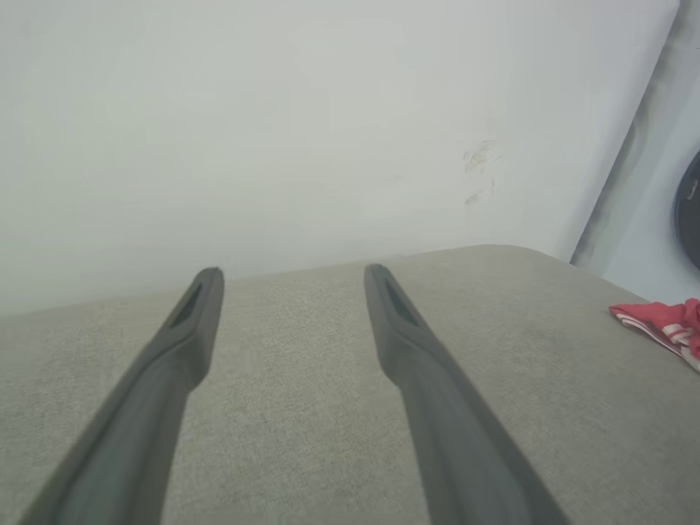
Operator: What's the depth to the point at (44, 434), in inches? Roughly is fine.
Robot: 8 in
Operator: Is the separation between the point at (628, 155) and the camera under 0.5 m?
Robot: no
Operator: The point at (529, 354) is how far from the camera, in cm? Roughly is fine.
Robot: 34 cm
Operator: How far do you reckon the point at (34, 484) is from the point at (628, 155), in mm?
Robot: 1202 mm
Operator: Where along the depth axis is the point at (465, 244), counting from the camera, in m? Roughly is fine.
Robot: 0.84 m
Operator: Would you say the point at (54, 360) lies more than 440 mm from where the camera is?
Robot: no
